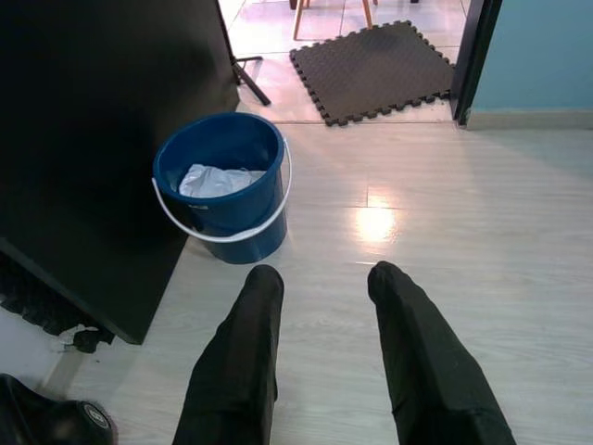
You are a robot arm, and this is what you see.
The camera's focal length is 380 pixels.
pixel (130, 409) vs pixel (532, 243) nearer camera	pixel (130, 409)
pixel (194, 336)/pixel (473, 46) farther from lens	pixel (473, 46)
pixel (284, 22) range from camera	163.8 cm
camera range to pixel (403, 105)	119.4 cm
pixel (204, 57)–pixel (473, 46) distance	69.6 cm
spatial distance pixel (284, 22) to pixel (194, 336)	138.4 cm
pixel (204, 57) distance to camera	101.5 cm
